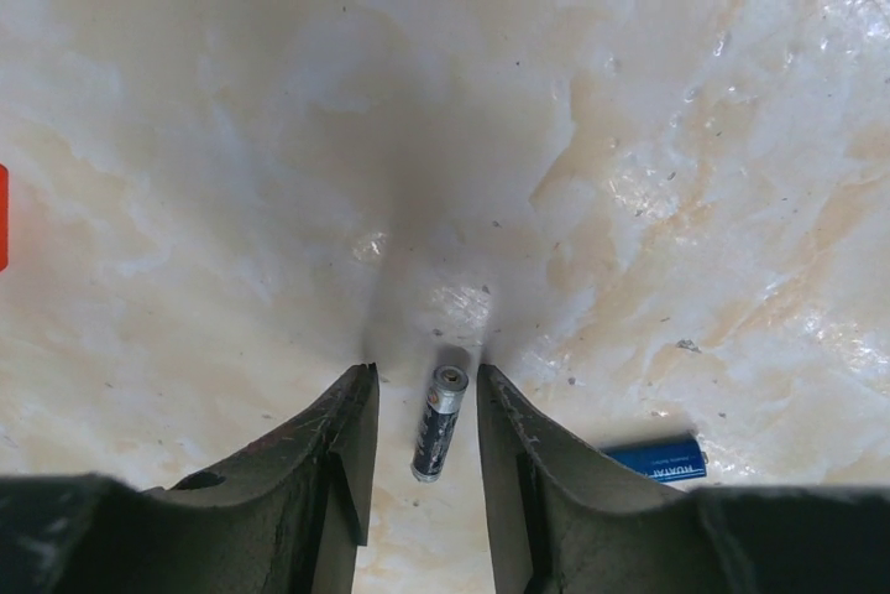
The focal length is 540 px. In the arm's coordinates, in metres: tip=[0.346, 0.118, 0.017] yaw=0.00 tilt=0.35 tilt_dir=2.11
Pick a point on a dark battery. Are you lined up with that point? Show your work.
Dark battery: pixel (450, 380)
Where the gripper would land: (425, 367)
Error right in the picture: about 0.008 m
Error up in the picture: about -0.001 m
Picture right, in the arm's axes = (cos(yaw), sin(yaw)) = (cos(0.00), sin(0.00)) = (1.000, 0.000)
Picture up, in the arm's axes = (-sin(yaw), cos(yaw)) = (0.000, 1.000)
Move = error right * picture right + error up * picture up = 0.008 * (1.000, 0.000) + (-0.001) * (0.000, 1.000) = (0.008, -0.001) m
New position = tip + move = (0.346, 0.118) + (0.008, -0.001) = (0.354, 0.117) m
Distance to move = sqrt(0.008^2 + (-0.001)^2) = 0.008 m
Lined up (within 0.02 m)? 0.008 < 0.02, so yes
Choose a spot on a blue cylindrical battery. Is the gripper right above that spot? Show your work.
Blue cylindrical battery: pixel (671, 460)
Where the gripper would land: (425, 367)
Error right in the picture: about 0.071 m
Error up in the picture: about -0.020 m
Picture right, in the arm's axes = (cos(yaw), sin(yaw)) = (cos(0.00), sin(0.00)) = (1.000, 0.000)
Picture up, in the arm's axes = (-sin(yaw), cos(yaw)) = (0.000, 1.000)
Move = error right * picture right + error up * picture up = 0.071 * (1.000, 0.000) + (-0.020) * (0.000, 1.000) = (0.071, -0.020) m
New position = tip + move = (0.346, 0.118) + (0.071, -0.020) = (0.417, 0.098) m
Distance to move = sqrt(0.071^2 + (-0.020)^2) = 0.074 m
Lined up (within 0.02 m)? 0.074 >= 0.02, so no
